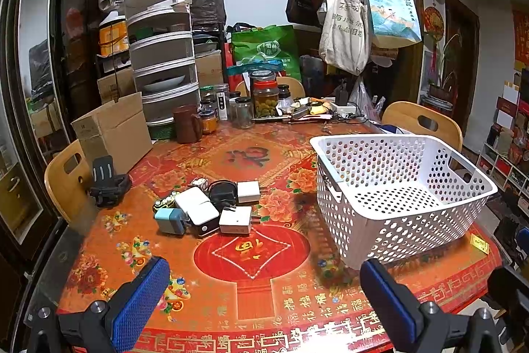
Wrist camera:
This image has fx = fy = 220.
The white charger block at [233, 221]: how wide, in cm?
5.1 centimetres
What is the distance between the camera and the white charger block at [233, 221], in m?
0.355 metres
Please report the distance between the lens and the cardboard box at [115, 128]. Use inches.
19.3 inches
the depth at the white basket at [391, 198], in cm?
39.7 centimetres
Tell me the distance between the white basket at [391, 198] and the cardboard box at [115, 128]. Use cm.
68.6 centimetres
